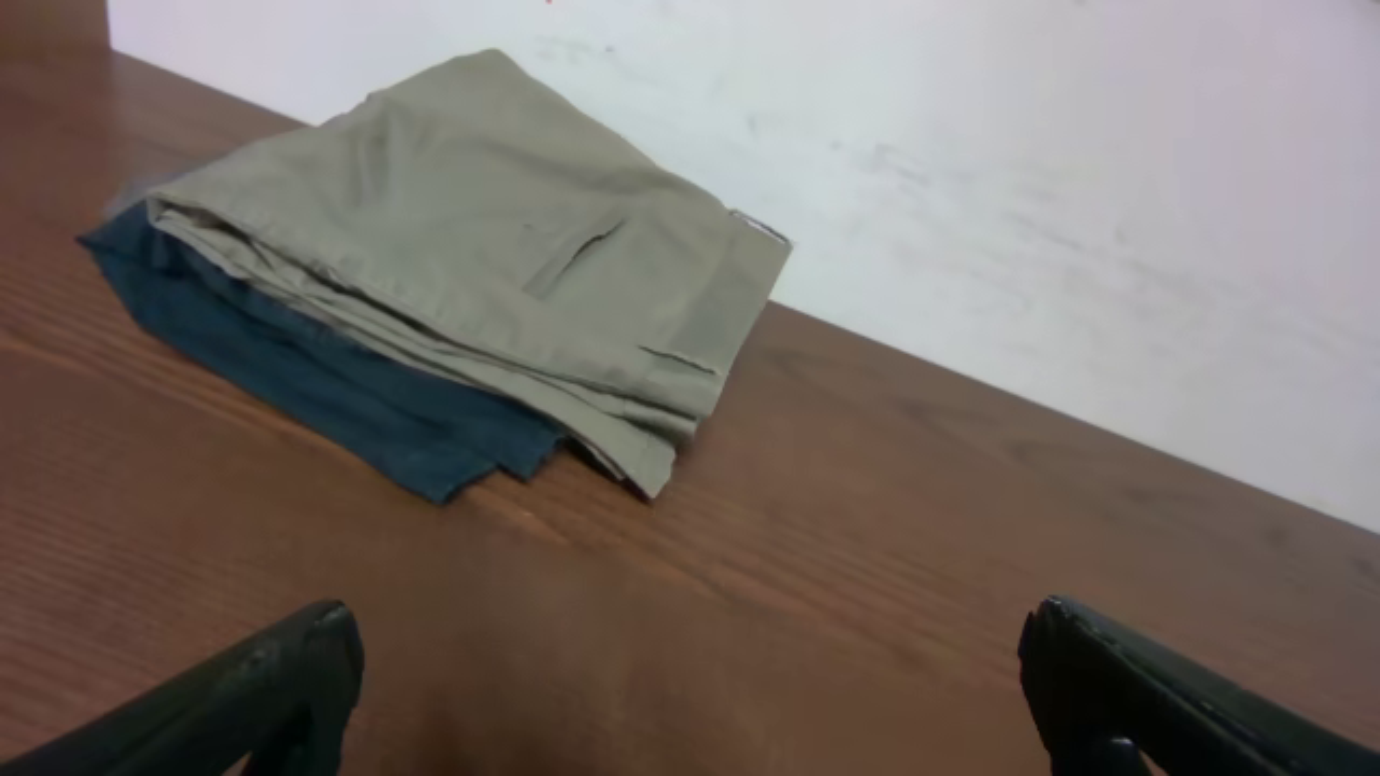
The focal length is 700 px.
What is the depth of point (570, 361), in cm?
32.7
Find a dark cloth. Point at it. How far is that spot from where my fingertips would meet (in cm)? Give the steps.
Where the fingertips would meet: pixel (688, 637), depth ~ 9.5 cm
Dark cloth: pixel (434, 430), depth ~ 31.7 cm
Ahead = object depth - fingertip depth = 31.7 - 9.5 = 22.2 cm
Right of the fingertips ~ -11.7 cm
Down from the fingertips ~ -1.5 cm
Total distance = sqrt(ahead**2 + right**2 + down**2) = sqrt(22.2**2 + (-11.7)**2 + (-1.5)**2) = 25.1 cm
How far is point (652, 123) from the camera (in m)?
0.53
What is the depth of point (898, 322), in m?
0.59
